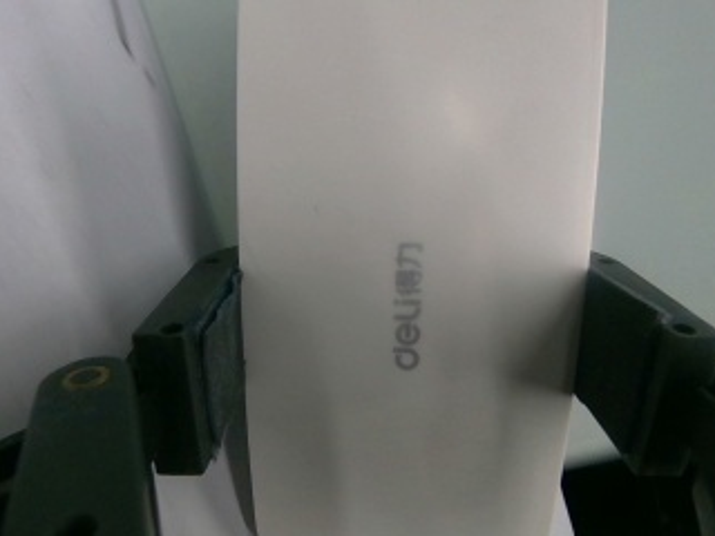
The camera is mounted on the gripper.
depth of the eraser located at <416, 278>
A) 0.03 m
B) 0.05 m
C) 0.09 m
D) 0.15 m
C) 0.09 m
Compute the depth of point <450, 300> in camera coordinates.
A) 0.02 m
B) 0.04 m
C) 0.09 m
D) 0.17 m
C) 0.09 m
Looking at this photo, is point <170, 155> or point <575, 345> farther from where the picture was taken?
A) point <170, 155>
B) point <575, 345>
A) point <170, 155>
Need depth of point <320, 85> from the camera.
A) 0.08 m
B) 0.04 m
A) 0.08 m
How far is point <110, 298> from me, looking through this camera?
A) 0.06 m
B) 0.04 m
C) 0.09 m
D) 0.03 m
C) 0.09 m
